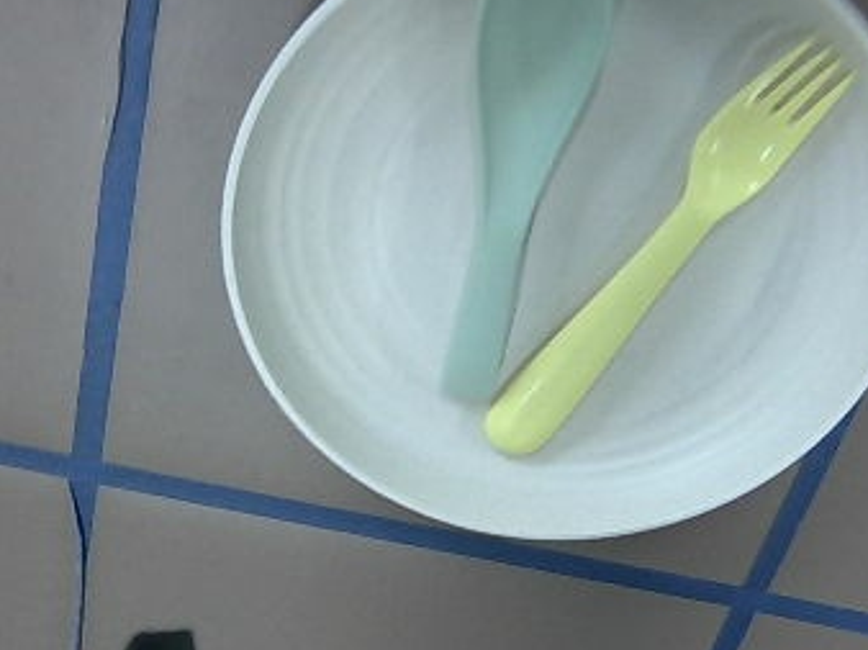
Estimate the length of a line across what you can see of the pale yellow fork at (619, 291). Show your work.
Physical span ≈ 15.5 cm
Endpoints: (491, 442), (830, 45)
Span in the image = √((830 - 491)² + (442 - 45)²) = 522 px
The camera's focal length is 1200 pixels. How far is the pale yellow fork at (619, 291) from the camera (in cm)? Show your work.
Distance from the camera = focal length · physical span / span in the image = 1200 · 15.5 / 522 = 35.6 cm
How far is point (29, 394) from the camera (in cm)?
38.9
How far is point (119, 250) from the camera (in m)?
0.36
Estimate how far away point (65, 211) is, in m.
0.36
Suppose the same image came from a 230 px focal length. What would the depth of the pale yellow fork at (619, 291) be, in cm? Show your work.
Distance from the camera = focal length · physical span / span in the image = 230 · 15.5 / 522 = 6.8 cm
